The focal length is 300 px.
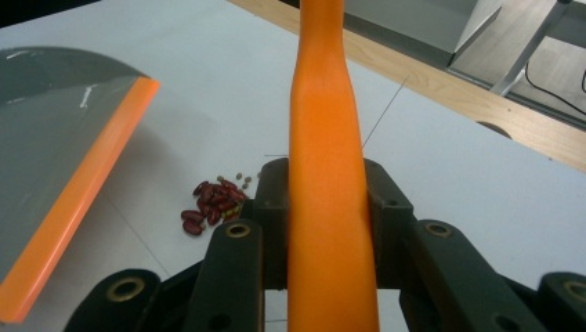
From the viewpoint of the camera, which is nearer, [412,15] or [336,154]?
[336,154]

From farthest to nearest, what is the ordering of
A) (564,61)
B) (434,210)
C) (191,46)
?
(564,61), (191,46), (434,210)

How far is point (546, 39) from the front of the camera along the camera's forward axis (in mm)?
1794

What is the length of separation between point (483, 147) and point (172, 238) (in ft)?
0.93

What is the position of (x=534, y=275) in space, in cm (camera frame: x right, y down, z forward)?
(16.6, 7.6, 20.5)

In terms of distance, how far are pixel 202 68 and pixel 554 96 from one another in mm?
1782

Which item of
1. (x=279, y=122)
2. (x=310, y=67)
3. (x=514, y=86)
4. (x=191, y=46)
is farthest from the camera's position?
(x=514, y=86)

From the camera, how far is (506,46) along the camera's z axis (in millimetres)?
1743

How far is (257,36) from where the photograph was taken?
1.300 ft

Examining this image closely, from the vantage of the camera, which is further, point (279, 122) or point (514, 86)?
point (514, 86)

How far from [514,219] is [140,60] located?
407 millimetres

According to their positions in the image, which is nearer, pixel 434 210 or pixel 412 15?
pixel 434 210

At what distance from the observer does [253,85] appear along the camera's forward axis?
33.1 centimetres

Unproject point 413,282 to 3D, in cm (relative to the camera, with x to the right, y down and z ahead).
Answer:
(2.9, 2.8, 7.1)

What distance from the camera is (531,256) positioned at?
21.4cm

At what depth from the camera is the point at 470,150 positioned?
279mm

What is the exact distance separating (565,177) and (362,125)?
181mm

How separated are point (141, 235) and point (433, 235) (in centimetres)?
20.5

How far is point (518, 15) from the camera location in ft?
6.60

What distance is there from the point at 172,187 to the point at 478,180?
0.845 ft

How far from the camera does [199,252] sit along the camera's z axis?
20.8 centimetres

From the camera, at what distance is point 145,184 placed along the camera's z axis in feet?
0.79

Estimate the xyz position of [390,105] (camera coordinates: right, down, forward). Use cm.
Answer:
(10.3, -6.3, 31.7)
